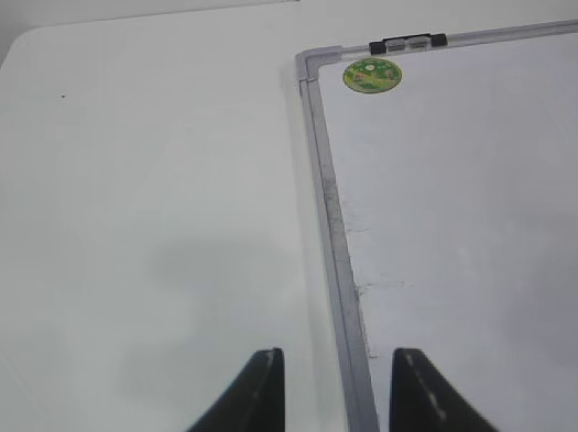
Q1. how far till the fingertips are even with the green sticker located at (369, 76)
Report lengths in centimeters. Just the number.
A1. 43.7

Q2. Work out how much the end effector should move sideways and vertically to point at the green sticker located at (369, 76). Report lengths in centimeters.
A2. right by 3.4 and up by 4.1

